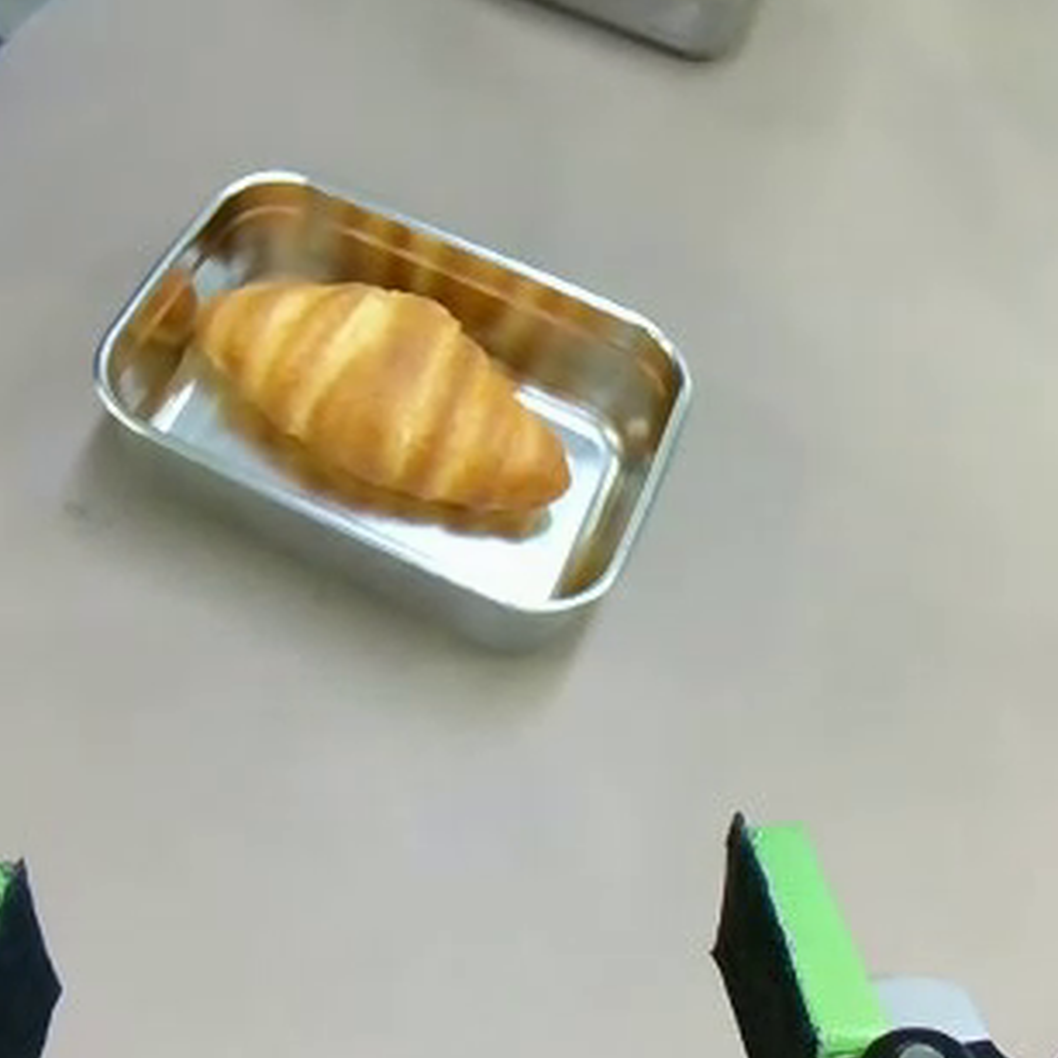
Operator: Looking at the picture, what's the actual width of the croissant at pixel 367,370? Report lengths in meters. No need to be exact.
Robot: 0.07 meters
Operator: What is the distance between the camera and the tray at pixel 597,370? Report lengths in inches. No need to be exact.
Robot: 18 inches
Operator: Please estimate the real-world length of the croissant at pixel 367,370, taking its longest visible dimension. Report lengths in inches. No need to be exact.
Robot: 5 inches
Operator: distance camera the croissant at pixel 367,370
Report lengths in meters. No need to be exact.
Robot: 0.43 meters
